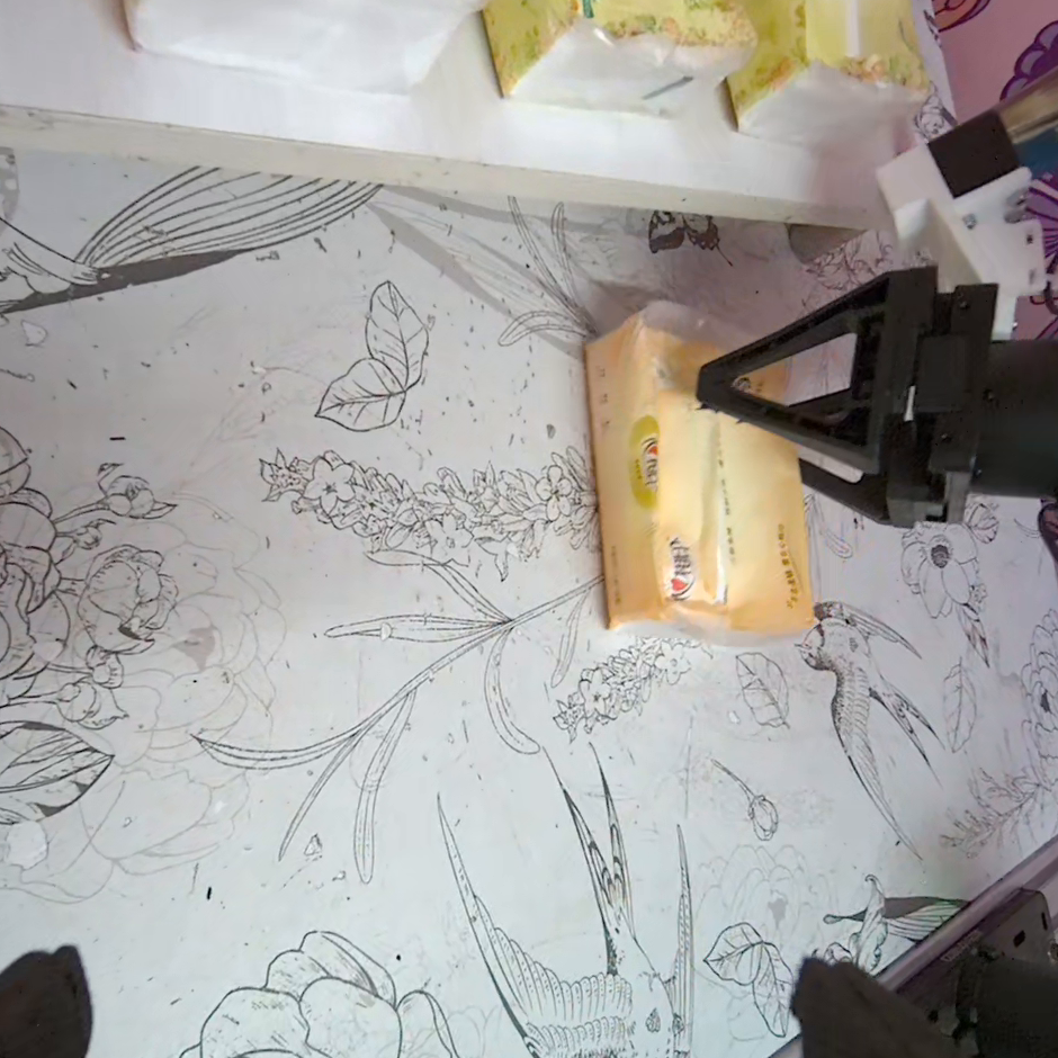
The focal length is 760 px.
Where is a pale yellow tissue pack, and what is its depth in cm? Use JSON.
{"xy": [699, 483], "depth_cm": 33.2}
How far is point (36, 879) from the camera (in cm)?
21.4
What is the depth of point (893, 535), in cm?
46.7
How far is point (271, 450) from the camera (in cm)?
26.8
